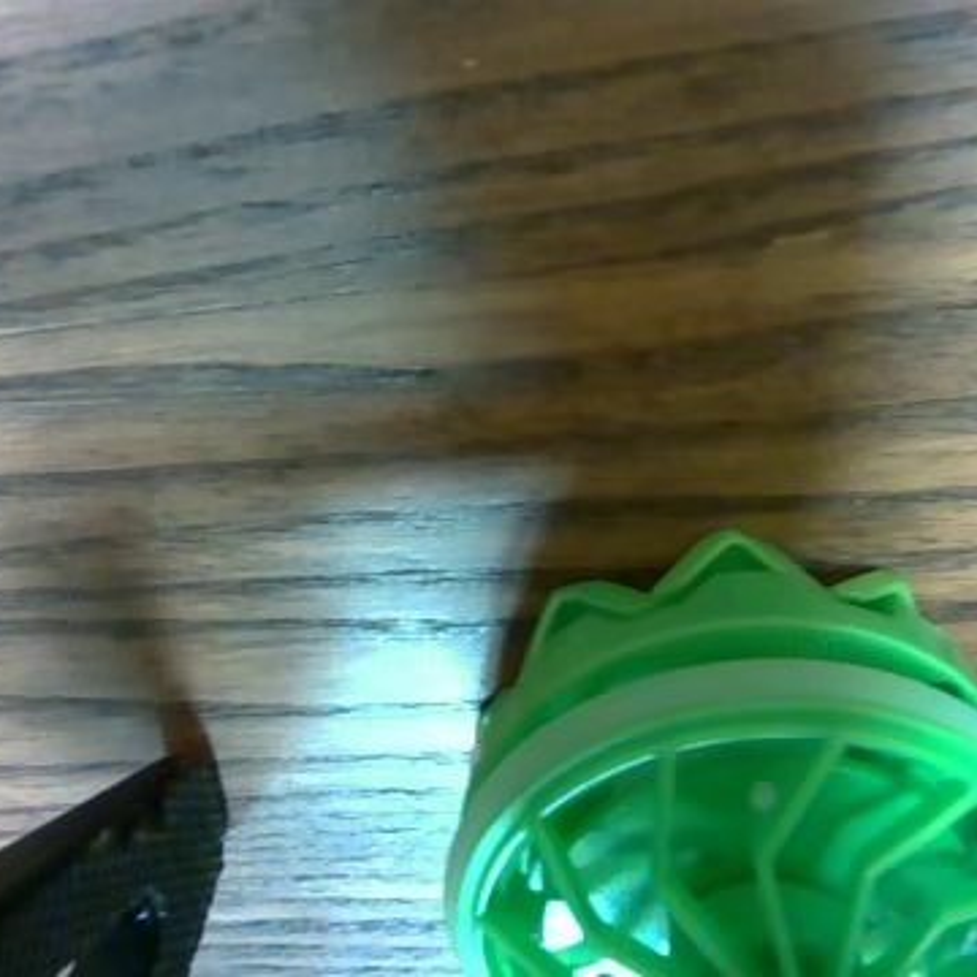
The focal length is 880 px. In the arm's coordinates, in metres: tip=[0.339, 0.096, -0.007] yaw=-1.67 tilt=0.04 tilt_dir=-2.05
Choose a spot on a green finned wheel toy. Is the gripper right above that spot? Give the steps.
Green finned wheel toy: pixel (766, 804)
Spot straight below the gripper: (579, 808)
Error right in the image ≈ 0.015 m
Error up in the image ≈ 0.019 m
Image right, in the arm's axes = (cos(yaw), sin(yaw)) = (cos(-1.67), sin(-1.67)) = (-0.099, -0.995)
Image up, in the arm's axes = (-sin(yaw), cos(yaw)) = (0.995, -0.099)
Move = error right × image right + error up × image up = 0.015 × (-0.099, -0.995) + 0.019 × (0.995, -0.099) = (0.017, -0.017) m
Goal = tip + move = (0.339, 0.096) + (0.017, -0.017) = (0.356, 0.079) m
Length of the move = √(0.017² + (-0.017)²) = 0.024 m
Lined up (within 0.02 m)? 0.024 ≥ 0.02, so no
